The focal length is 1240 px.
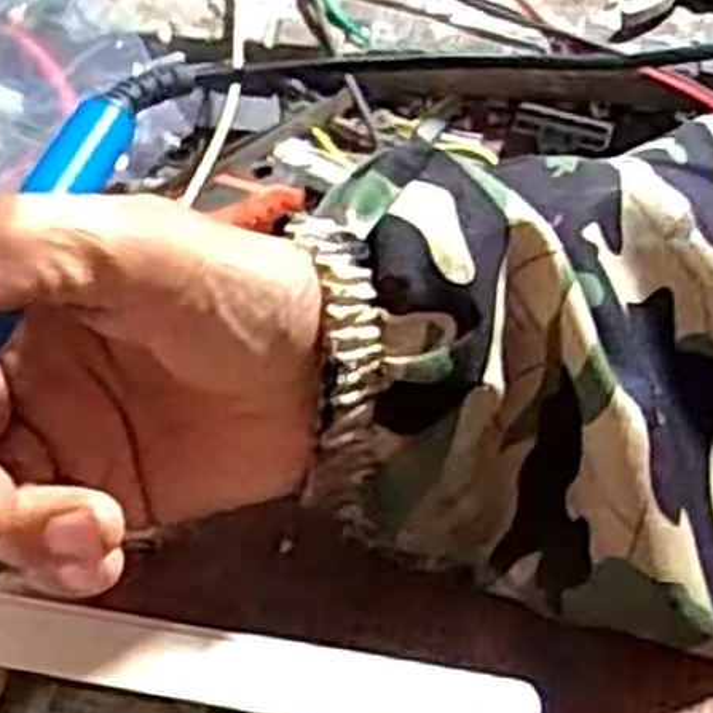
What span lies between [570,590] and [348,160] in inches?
8.09

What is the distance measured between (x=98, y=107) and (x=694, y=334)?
174 mm

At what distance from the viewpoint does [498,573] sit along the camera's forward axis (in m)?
0.369

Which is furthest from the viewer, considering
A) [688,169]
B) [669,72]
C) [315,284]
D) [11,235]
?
[669,72]

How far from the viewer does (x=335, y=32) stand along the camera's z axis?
1.605 ft

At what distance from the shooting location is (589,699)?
14.10 inches

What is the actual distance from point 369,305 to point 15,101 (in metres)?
0.232

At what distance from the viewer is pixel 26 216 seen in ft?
0.895

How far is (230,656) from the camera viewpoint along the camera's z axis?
332 millimetres

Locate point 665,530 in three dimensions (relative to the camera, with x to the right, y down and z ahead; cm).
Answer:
(8.3, 4.7, 33.1)

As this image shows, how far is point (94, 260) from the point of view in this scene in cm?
27.8

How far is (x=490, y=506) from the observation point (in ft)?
1.154

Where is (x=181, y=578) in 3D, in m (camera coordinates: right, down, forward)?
(-0.053, 0.068, 0.390)

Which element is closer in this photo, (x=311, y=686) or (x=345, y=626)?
(x=311, y=686)

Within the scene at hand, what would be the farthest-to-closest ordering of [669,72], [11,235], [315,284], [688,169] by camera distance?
[669,72], [688,169], [315,284], [11,235]

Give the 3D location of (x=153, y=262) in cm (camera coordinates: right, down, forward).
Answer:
(-4.5, -2.1, 28.3)

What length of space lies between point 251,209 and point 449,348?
15.5cm

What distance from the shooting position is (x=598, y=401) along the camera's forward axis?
31.6 cm

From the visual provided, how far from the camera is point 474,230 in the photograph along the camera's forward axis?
31.5 centimetres

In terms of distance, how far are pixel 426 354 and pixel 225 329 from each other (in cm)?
5.2

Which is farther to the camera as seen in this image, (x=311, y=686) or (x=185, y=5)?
(x=185, y=5)

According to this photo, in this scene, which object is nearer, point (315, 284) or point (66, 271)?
point (66, 271)

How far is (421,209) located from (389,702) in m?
0.126
